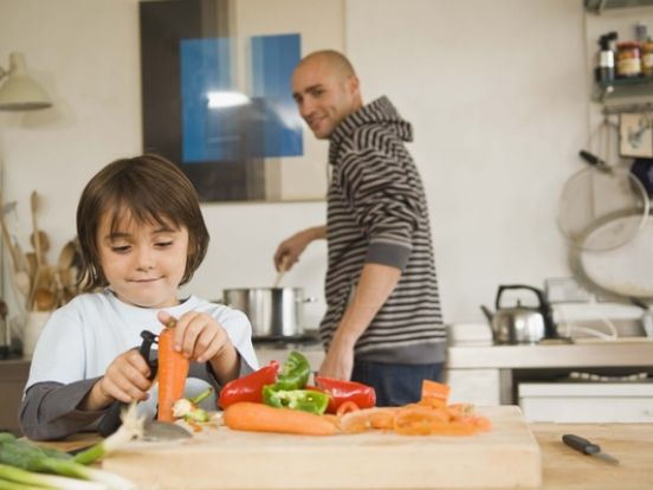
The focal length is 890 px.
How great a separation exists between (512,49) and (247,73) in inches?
32.6

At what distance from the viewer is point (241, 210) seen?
9.27ft

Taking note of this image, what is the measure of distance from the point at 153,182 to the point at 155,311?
192 mm

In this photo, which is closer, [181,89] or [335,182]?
[335,182]

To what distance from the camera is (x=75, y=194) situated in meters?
2.91

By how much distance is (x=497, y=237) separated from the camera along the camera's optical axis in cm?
273

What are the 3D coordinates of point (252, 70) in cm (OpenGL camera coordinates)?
(-23, 55, -282)

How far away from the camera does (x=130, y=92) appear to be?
2896 millimetres

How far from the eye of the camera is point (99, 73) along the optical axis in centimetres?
291

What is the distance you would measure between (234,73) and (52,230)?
2.59 ft

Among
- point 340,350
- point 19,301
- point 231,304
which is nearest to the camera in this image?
point 340,350

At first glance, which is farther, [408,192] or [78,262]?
[78,262]

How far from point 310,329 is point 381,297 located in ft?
2.84

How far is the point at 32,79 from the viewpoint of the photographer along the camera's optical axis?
281 centimetres

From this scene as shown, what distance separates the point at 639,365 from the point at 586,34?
1046 mm

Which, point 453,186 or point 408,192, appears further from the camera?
point 453,186

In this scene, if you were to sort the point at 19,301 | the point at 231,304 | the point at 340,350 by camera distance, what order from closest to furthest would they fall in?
the point at 340,350, the point at 231,304, the point at 19,301

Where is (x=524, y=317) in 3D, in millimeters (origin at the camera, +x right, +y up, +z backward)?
(522, -192, -2350)

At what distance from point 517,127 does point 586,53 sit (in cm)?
30

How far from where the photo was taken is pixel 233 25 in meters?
2.83

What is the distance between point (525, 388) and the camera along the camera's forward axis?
2239 millimetres

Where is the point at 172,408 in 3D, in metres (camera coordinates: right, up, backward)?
(-0.18, -0.19, -1.01)

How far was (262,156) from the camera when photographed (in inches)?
110
